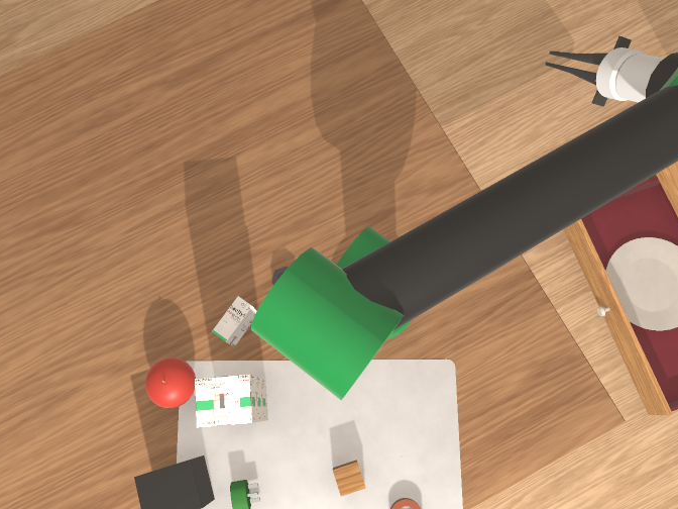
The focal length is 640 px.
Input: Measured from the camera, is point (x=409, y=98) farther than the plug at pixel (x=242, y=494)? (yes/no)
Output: yes
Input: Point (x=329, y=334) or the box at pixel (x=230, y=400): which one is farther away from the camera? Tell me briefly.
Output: The box at pixel (x=230, y=400) is further away.
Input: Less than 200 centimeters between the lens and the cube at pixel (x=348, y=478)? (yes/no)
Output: yes
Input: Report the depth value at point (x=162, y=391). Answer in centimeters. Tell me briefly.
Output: Its depth is about 99.3 centimeters.
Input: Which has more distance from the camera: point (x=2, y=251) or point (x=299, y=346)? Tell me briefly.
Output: I think point (x=2, y=251).
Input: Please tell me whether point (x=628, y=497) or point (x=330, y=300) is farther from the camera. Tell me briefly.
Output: It's point (x=628, y=497).
